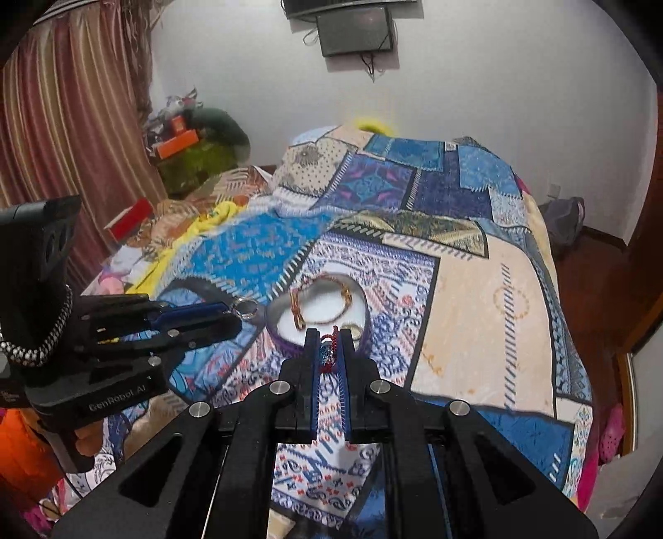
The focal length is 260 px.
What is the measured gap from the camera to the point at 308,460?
15.5cm

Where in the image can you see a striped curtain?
(74, 124)

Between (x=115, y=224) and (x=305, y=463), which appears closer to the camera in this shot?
(x=305, y=463)

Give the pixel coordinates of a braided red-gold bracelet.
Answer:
[327, 302]

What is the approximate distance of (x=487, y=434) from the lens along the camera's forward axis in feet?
0.166

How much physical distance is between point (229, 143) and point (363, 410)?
6.421 ft

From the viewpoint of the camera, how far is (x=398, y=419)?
62mm

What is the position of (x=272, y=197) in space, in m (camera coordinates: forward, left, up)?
(0.600, 0.124, 0.187)

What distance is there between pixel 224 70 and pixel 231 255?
1759 mm

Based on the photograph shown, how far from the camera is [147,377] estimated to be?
92 mm

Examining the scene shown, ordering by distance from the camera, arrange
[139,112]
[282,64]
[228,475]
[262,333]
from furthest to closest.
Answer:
[139,112] → [282,64] → [262,333] → [228,475]

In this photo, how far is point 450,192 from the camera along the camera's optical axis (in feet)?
1.876

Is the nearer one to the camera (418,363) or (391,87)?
(418,363)

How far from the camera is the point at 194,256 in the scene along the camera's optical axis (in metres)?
0.408

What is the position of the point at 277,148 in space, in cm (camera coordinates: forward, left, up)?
(162.6, 31.6, 87.8)

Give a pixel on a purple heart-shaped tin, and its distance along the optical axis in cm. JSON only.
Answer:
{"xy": [276, 336], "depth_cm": 22.0}

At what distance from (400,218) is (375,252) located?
108 millimetres

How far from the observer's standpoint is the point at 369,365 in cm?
9.2

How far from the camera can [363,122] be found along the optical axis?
130.5 cm

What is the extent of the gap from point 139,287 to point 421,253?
0.588 meters
